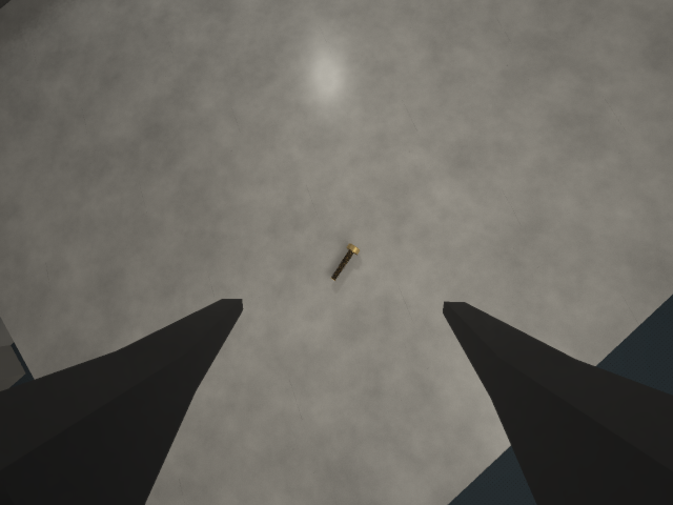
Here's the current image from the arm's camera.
Tell me how far into the scene the bolt seen at 345,260 sits, measured from the camera. Reply in plain English.
=> Around 301 mm.
Depth reading at the point at 483,237? Reply in plain English.
=> About 300 mm.
The point at 623,345 is how far from the camera? Reply in plain English.
=> 1038 mm.
